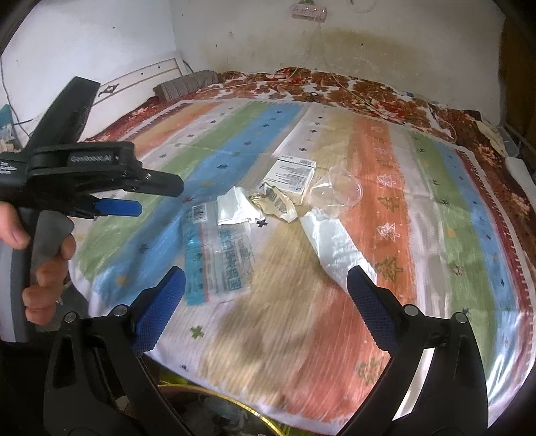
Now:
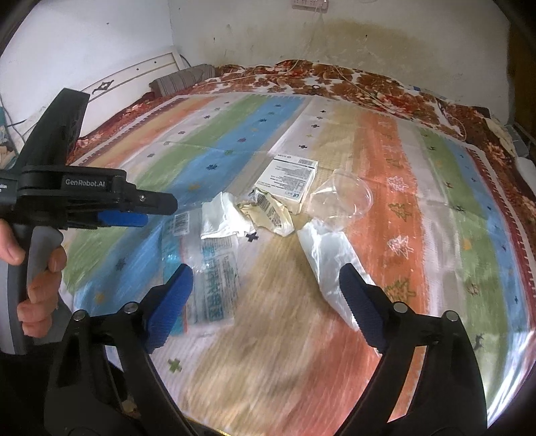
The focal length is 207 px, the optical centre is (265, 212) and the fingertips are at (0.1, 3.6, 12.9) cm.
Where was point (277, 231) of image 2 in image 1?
[284, 217]
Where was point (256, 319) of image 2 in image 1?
[268, 287]
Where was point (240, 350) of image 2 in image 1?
[255, 313]
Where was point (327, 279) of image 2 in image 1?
[325, 255]
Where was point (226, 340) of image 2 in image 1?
[244, 306]
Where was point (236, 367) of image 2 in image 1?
[252, 328]
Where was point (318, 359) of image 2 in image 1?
[322, 320]
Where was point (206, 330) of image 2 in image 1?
[226, 298]
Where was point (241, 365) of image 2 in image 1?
[257, 326]
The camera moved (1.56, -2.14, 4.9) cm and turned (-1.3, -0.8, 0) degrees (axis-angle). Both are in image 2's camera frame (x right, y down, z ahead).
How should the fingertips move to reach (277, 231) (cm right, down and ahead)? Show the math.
Same point in image 1: (284, 217)
Lens distortion: small
Corrected for the turn = (284, 217) rotated by (1.3, 0.8, 0) degrees = (287, 212)
Disparity in y = 212 - 231 = -19 px
Pixels from centre = 212 - 212 = 0 px
Depth = (focal length * move down - pixels from centre * move ahead) / disparity = (207 * (-2.14) - 0 * 4.9) / (-19) = (-442.98 - 0) / (-19) = -442.98 / (-19) = 23.3 cm
Right of the camera = (x - centre x) * depth / focal length = (277 - 265) * 23.3 / 207 = 1.4 cm
Down from the camera = (y - centre y) * depth / focal length = (231 - 212) * 23.3 / 207 = 2.1 cm
From the fingertips = (right, down, depth) - fingertips = (1.4, 2.1, 23.3) - (0.1, 3.6, 12.9) = (1.3, -1.5, 10.4) cm
Would the fingertips close on that exact spot? no
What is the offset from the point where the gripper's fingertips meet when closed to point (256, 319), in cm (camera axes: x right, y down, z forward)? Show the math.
Same point in image 1: (268, 287)
Lens distortion: too large to triangulate
Depth by eye: about 17.9 cm
Right of the camera: about -0.9 cm
Down from the camera: about 10.2 cm
From the fingertips = (right, down, depth) - fingertips = (-0.9, 10.2, 17.9) - (0.1, 3.6, 12.9) = (-1.0, 6.6, 5.0) cm
Would the fingertips close on that exact spot? no
